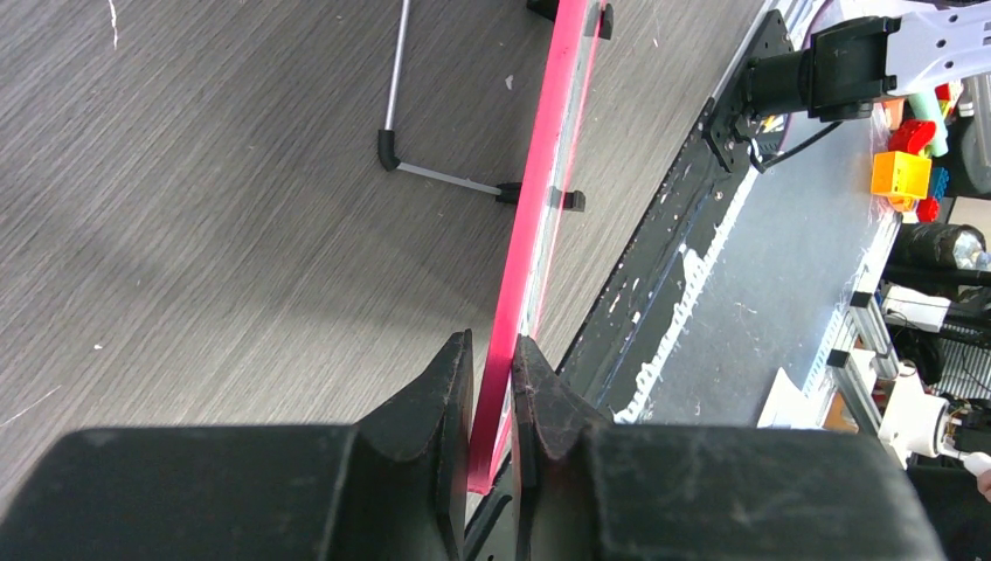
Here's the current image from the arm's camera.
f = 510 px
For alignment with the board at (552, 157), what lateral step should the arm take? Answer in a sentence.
Taken left-right from the claw, the board at (552, 157) is located 0.016 m right.
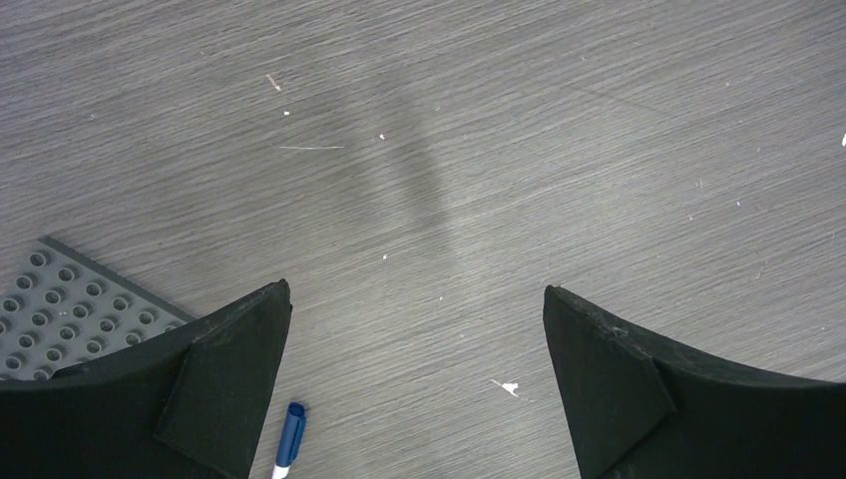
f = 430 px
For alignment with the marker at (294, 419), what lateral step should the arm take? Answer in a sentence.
Taken left-right from the claw, the marker at (294, 419) is located 0.080 m left.
